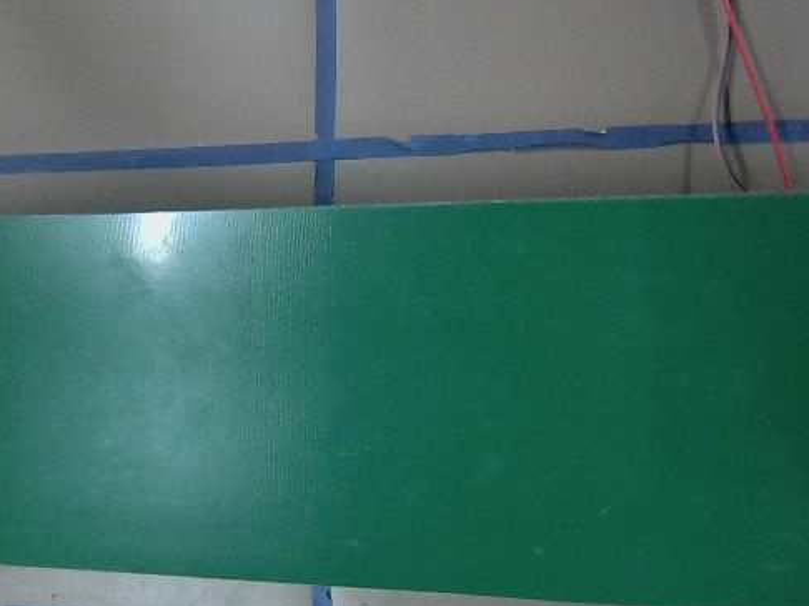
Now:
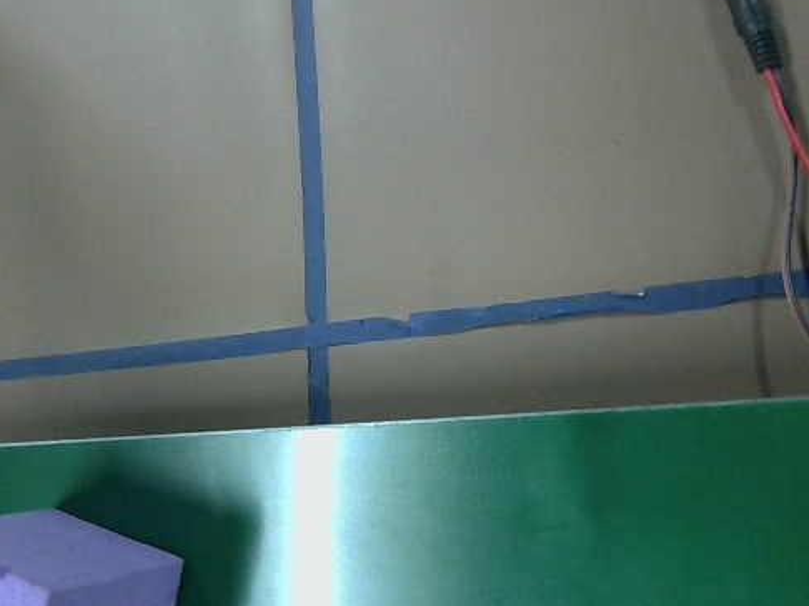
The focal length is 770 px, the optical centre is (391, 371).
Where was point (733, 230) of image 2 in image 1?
[677, 87]
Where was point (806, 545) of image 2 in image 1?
[726, 298]
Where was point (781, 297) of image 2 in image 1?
[707, 141]
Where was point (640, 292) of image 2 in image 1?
[602, 130]
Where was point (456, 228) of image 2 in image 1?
[455, 65]
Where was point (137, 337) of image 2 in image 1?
[144, 140]
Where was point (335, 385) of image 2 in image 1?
[340, 192]
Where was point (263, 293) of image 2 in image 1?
[274, 109]
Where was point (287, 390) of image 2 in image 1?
[295, 195]
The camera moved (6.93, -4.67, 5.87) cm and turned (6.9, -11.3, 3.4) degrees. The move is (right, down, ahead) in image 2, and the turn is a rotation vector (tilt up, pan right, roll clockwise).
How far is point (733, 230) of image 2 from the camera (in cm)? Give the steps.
In image 1: (677, 87)
Lens distortion: small
With the camera's turn undone = (677, 87) rotated by (-6.9, 11.3, -3.4) degrees = (834, 145)
Disparity in x = 834 - 733 = 101 px
Pixels from centre = 834 - 391 = 443 px
Depth = (focal length × move right - pixels from centre × move ahead) / disparity = (770 × 6.93 - 443 × 5.87) / 101 = (5336.1 - 2600.41) / 101 = 2735.69 / 101 = 27.1 cm
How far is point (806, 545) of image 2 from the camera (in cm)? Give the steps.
In image 1: (726, 298)
Lens distortion: small
With the camera's turn undone = (726, 298) rotated by (-6.9, 11.3, -3.4) degrees = (921, 361)
Disparity in y = 361 - 545 = -184 px
Pixels from centre = 361 - 371 = -10 px
Depth = (focal length × move down - pixels from centre × move ahead) / disparity = (770 × (-4.67) - (-10) × 5.87) / (-184) = (-3595.9 - (-58.7)) / (-184) = -3537.2 / (-184) = 19.2 cm
